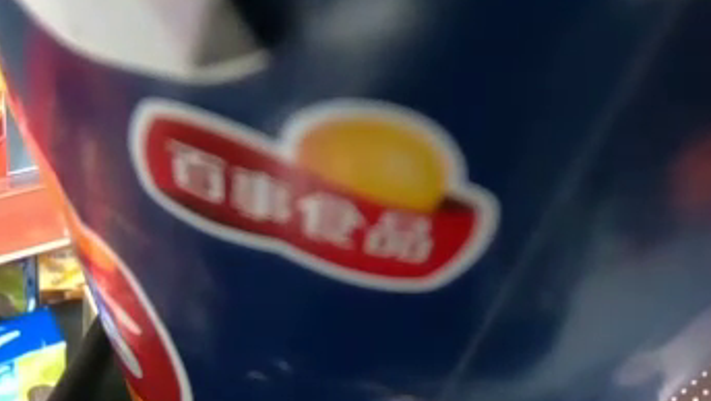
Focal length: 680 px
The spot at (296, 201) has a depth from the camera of 4.3cm.
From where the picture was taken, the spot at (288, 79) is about 3.8cm away.
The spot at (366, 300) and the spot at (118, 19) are 2.4cm apart.
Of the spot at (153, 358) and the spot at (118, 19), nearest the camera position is the spot at (118, 19).
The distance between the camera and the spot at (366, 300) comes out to 4.8cm.
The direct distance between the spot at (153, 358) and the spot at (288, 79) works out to 3.3cm.
